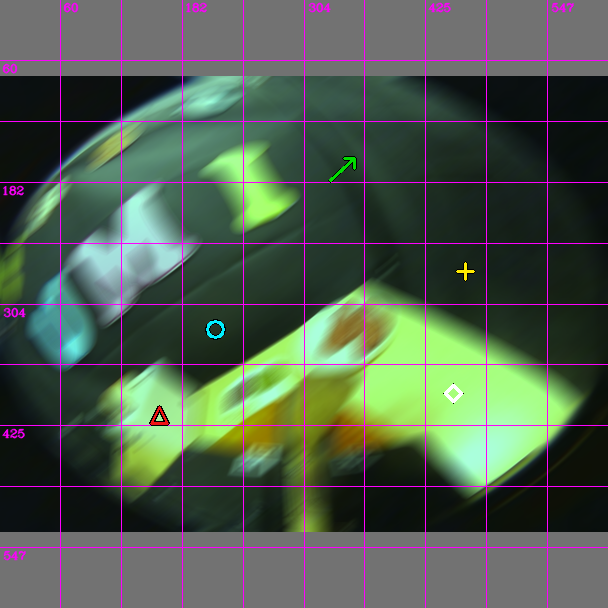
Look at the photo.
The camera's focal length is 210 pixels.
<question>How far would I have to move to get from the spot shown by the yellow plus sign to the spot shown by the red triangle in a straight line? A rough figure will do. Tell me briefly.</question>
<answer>About 979 mm apart.</answer>
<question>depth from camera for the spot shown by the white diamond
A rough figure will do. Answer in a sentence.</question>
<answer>I'd say 189 mm.</answer>
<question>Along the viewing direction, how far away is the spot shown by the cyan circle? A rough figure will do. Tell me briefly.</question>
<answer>Estimated at 561 mm.</answer>
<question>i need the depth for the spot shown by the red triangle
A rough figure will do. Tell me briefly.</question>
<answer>Somewhere near 274 mm.</answer>
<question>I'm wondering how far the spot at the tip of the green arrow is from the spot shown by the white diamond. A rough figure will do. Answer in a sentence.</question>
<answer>I'd say 818 mm.</answer>
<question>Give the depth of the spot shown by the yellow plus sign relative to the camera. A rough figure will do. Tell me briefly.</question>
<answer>Looks like 530 mm.</answer>
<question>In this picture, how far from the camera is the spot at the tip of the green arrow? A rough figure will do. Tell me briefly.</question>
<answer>540 mm from the camera.</answer>
